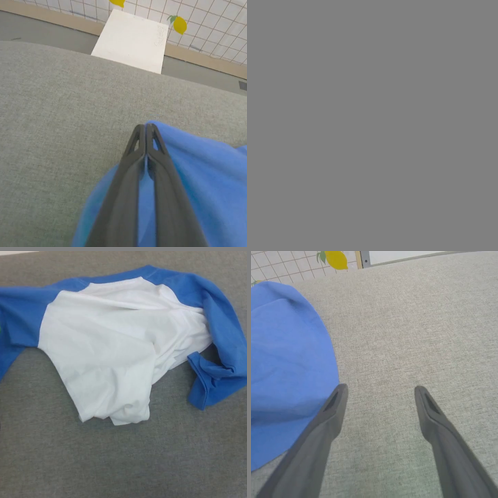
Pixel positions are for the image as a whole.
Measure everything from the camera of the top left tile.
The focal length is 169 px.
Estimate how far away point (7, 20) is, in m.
0.71
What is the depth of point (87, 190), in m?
0.15
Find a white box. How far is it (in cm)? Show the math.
Position in the image: (131, 40)
Endpoints: (101, 31), (164, 48)
Apparent span = sqrt((164 - 101)**2 + (48 - 31)**2) = 65 px
True span ~ 22.2 cm
Distance from the camera = focal length * true span / apparent span = 169 * 22.2 / 65 = 57.7 cm
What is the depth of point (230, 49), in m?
0.68
